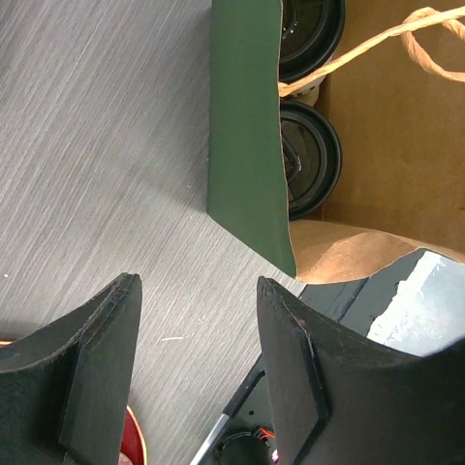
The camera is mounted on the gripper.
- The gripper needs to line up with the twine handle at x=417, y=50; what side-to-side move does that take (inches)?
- For the fingers to line up with the twine handle at x=417, y=50, the hand should shift 3.1in to the right.
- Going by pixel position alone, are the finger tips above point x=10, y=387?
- Yes.
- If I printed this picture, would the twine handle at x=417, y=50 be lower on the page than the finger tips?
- No.
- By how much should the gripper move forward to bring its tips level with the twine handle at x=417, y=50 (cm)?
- In the gripper's forward direction, the gap from the tips to the twine handle at x=417, y=50 measures 5.3cm.
